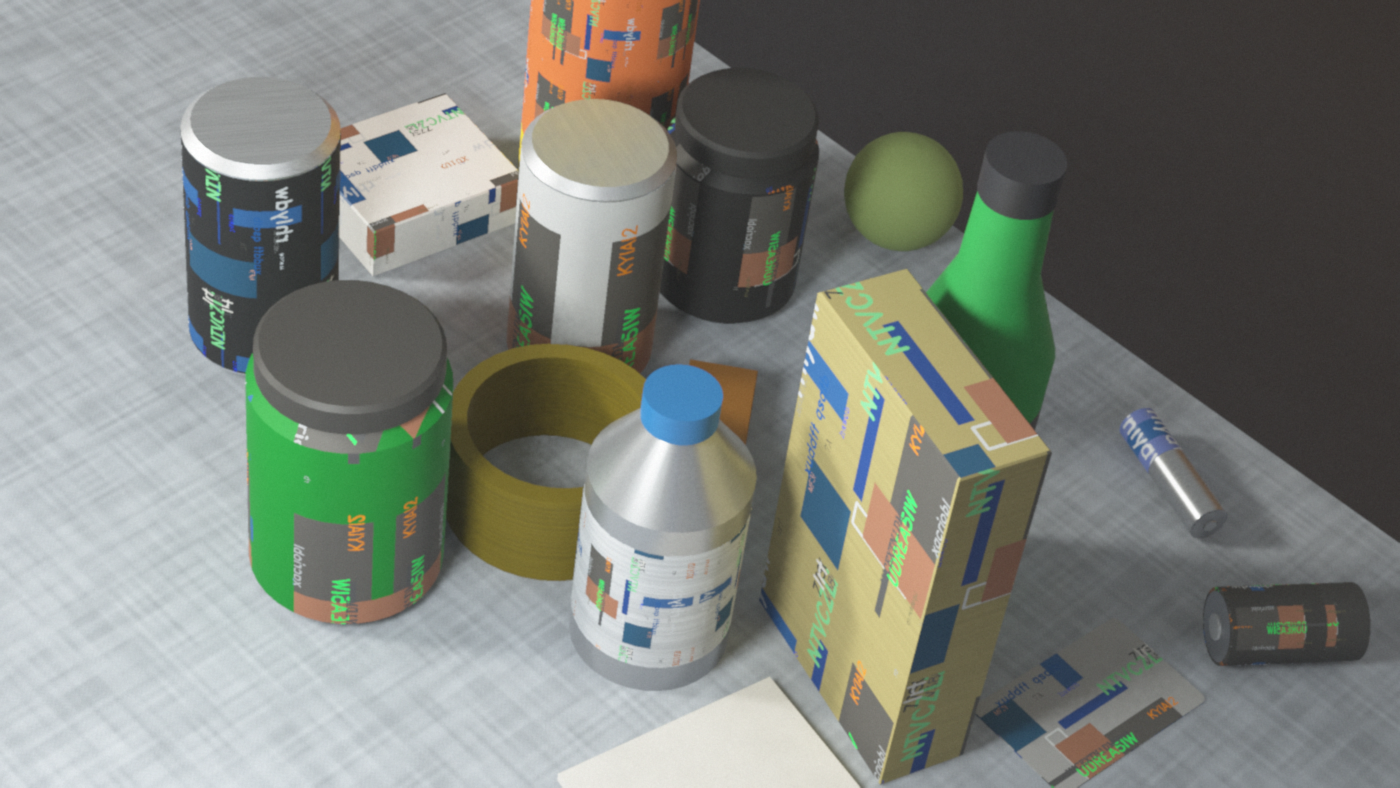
Q1. What is the direct line distance between the can at (256, 207) and the card at (1088, 705)? Use a full sentence.
A1. The actual distance between the can at (256, 207) and the card at (1088, 705) is close to 399 mm.

Q2. What is the direct line distance between the surface at (1186, 206) and the battery at (1173, 473)? Use a full sentence.
A2. The actual distance between the surface at (1186, 206) and the battery at (1173, 473) is close to 1190 mm.

Q3. What is the direct line distance between the surface at (528, 354) and the ball at (903, 191)? Use a full sentence.
A3. The actual distance between the surface at (528, 354) and the ball at (903, 191) is close to 214 mm.

Q4. What is the direct line distance between the surface at (163, 126) and the surface at (485, 205)? Use a full sentence.
A4. The actual distance between the surface at (163, 126) and the surface at (485, 205) is close to 171 mm.

Q5. What is the direct line distance between the surface at (541, 215) and the surface at (1040, 245)? Use a full sentence.
A5. The actual distance between the surface at (541, 215) and the surface at (1040, 245) is close to 234 mm.

Q6. Tell me the distance from the viewpoint to the card at (1088, 705). Use a full sentence.
A6. The camera is separated from the card at (1088, 705) by 1066 mm.

